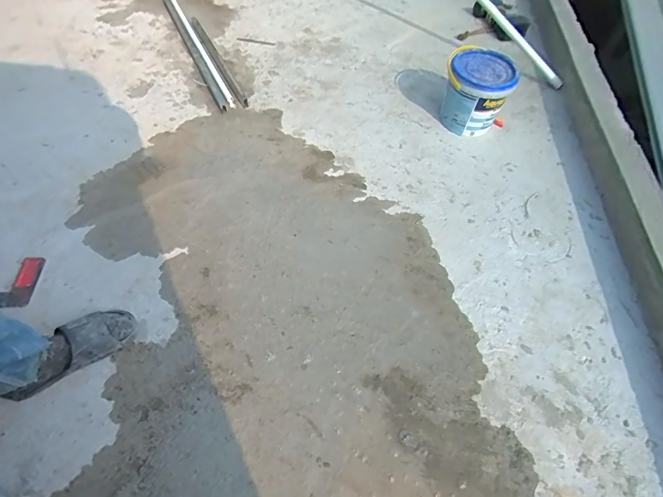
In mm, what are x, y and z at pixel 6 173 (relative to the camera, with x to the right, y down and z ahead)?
(-898, -208, 1097)

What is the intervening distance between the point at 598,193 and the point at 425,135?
1.688 feet

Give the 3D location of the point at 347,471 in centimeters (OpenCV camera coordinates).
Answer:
(3.0, 41.1, 73.0)

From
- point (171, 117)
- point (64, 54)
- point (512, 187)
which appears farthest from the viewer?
point (64, 54)

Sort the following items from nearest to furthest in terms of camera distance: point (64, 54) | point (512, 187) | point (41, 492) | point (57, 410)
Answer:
1. point (41, 492)
2. point (57, 410)
3. point (512, 187)
4. point (64, 54)

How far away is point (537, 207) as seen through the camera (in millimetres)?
1110

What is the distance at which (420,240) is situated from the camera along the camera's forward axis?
1040 millimetres

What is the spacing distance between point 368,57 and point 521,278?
103.4 centimetres

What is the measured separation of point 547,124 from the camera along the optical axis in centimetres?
131.1

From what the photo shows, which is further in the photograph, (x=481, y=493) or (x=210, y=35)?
(x=210, y=35)

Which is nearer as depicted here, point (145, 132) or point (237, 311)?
point (237, 311)

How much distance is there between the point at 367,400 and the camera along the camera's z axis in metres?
0.804

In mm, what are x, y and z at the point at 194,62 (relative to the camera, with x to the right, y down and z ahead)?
(-502, -679, 1450)

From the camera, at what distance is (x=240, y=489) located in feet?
2.313

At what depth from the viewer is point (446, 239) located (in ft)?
3.419

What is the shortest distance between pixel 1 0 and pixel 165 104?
38.64 inches

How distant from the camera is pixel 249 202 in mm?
1098

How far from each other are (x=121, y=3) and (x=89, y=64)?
45.1cm

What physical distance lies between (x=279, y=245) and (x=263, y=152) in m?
0.351

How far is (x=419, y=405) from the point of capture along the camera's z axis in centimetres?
80.3

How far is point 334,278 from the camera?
96.9cm

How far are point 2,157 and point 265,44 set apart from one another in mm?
954

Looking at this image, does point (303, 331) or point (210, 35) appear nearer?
point (303, 331)
